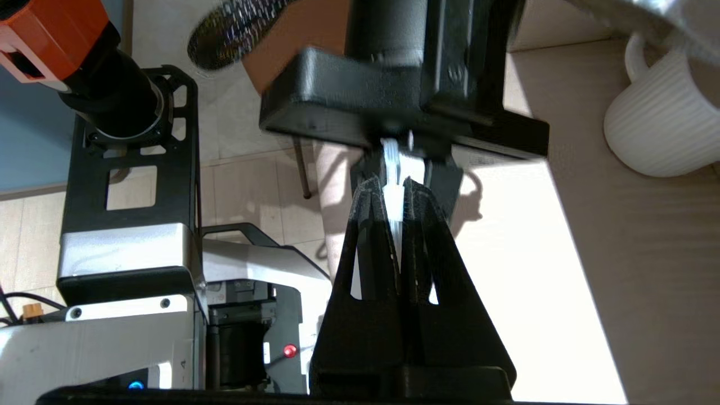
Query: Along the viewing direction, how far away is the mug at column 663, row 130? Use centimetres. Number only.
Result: 28.1
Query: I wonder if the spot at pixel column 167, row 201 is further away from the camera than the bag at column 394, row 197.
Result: Yes
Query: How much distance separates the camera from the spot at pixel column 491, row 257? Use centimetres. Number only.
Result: 31.1
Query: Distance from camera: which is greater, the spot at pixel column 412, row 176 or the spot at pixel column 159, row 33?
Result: spot at pixel column 159, row 33
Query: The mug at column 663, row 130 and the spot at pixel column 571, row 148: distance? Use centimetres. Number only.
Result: 7.1
